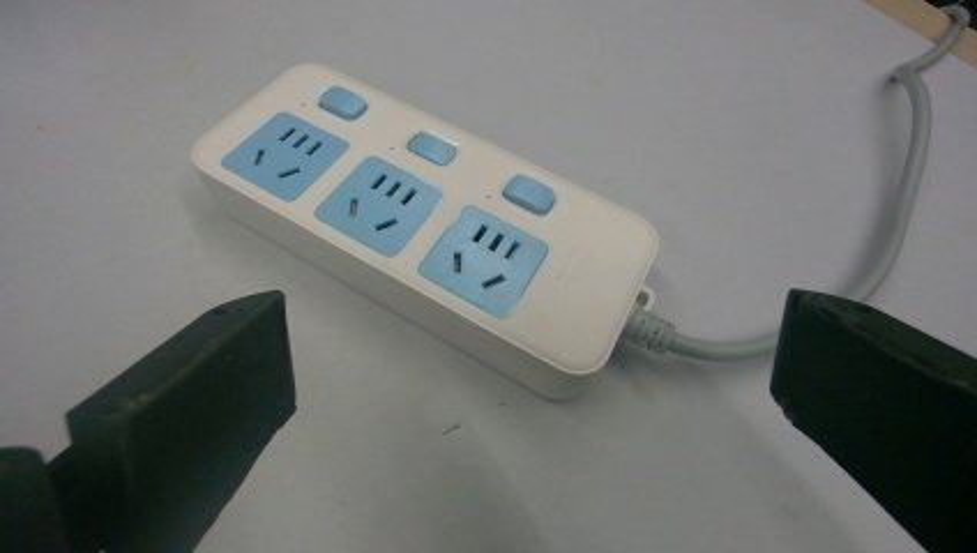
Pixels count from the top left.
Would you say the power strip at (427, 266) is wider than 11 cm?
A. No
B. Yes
A
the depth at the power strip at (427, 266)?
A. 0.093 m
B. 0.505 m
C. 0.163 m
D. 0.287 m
C
